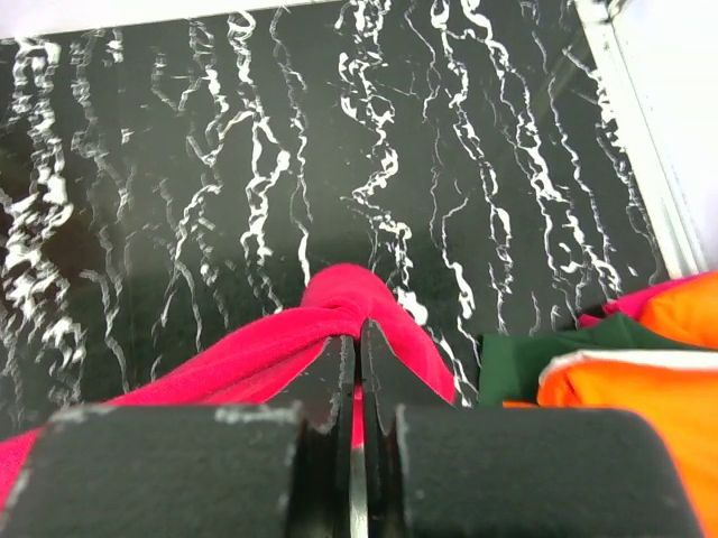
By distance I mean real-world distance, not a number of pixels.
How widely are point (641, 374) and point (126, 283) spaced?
42.2 centimetres

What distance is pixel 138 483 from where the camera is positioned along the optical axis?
3.1cm

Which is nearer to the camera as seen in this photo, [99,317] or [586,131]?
[99,317]

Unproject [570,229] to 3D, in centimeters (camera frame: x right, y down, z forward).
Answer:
(20.4, -4.4, 43.2)

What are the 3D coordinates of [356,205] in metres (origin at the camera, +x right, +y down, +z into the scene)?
(-0.007, -0.066, 0.428)

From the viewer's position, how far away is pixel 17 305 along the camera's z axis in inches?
15.44

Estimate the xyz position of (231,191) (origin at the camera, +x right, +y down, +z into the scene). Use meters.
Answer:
(-0.128, -0.080, 0.426)

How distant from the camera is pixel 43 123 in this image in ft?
1.42

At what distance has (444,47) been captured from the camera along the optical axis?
0.47 meters

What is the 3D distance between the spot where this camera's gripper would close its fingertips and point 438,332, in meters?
0.27

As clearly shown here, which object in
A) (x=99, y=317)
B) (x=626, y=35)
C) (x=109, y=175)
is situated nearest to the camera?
(x=99, y=317)

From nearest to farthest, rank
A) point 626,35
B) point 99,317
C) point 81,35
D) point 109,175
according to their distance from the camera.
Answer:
point 99,317 → point 109,175 → point 81,35 → point 626,35

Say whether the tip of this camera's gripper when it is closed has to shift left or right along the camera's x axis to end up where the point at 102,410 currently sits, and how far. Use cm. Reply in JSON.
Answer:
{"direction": "left", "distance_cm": 1.9}

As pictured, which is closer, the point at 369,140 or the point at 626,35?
the point at 369,140

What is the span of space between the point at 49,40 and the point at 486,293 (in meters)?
0.52

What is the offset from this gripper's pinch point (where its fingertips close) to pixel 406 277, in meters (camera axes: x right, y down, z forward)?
(0.042, -0.016, 0.265)

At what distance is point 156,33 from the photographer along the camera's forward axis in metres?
0.46

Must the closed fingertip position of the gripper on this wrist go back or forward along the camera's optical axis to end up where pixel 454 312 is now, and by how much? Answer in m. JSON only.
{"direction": "forward", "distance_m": 0.259}

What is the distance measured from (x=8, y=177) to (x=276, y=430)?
0.52 metres

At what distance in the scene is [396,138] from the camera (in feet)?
1.46

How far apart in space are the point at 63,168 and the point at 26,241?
0.08 m

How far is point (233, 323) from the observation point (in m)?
0.40

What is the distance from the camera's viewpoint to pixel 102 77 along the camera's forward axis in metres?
0.45

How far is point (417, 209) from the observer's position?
430 mm

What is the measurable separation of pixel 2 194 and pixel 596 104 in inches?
23.82

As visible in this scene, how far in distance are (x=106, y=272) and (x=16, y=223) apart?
0.10 m
